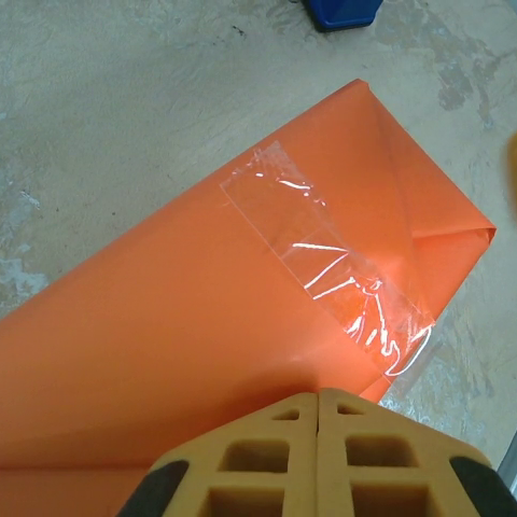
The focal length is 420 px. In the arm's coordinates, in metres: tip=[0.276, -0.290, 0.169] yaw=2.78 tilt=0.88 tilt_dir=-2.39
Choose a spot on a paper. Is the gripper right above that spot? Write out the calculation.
Paper: at (168, 323)
Going straight down, the gripper lands at: (180, 397)
Gap right in the picture ~ -0.034 m
Gap up in the picture ~ 0.017 m
Picture right, in the arm's axes = (cos(yaw), sin(yaw)) = (cos(2.78), sin(2.78)) = (-0.935, 0.354)
Picture up, in the arm's axes = (-sin(yaw), cos(yaw)) = (-0.354, -0.935)
Move = gap right * picture right + gap up * picture up = -0.034 * (-0.935, 0.354) + 0.017 * (-0.354, -0.935) = (0.026, -0.028) m
Target = tip + move = (0.276, -0.290) + (0.026, -0.028) = (0.302, -0.318) m
Length of the move = sqrt(0.026**2 + (-0.028)**2) = 0.038 m
Lined up (within 0.02 m)? 0.038 >= 0.02, so no
